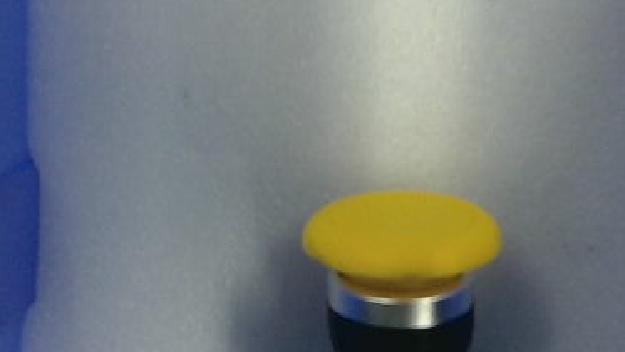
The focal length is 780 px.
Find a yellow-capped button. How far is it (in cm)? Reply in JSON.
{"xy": [396, 242], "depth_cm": 16.0}
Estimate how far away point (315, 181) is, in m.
0.180
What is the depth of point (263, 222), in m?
0.182
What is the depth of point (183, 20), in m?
0.174
